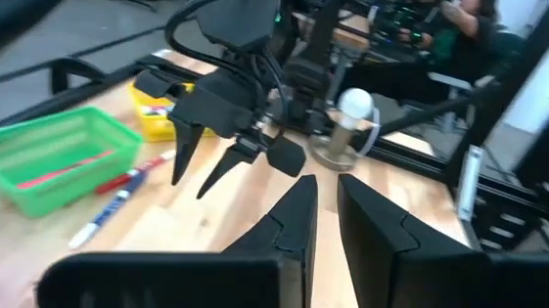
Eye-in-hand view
In the tool frame, the marker at (88, 231) is offset from the fingertips by 251 millimetres left, 168 millimetres down and 199 millimetres forward.
